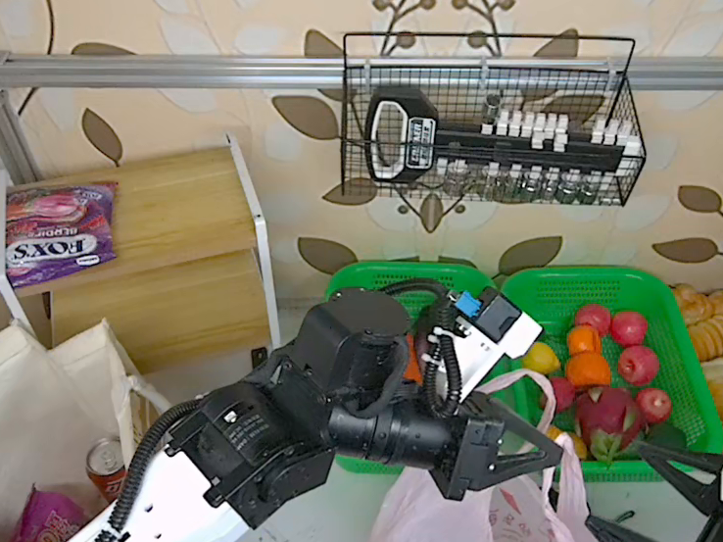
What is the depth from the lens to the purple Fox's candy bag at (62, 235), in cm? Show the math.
Physical span ≈ 12.6 cm
Opposite edges: (3, 235), (120, 235)
Span in the image = 120 - 3 = 117 px
Focal length ≈ 720 px
Depth = focal length * physical span / span in the image = 720 * 12.6 / 117 = 77.5 cm
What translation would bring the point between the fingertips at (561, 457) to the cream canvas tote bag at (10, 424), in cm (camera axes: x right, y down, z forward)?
-56.2, -0.9, 25.3
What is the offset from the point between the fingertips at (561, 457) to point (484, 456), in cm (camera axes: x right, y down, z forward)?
-6.9, -0.8, -6.4
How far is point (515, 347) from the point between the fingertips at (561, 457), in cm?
10.4
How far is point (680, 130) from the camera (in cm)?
101.2
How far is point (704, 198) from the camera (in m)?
1.102
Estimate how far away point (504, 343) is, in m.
0.517
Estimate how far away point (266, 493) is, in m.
0.448
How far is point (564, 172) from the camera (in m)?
0.878
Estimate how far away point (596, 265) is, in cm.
120.5
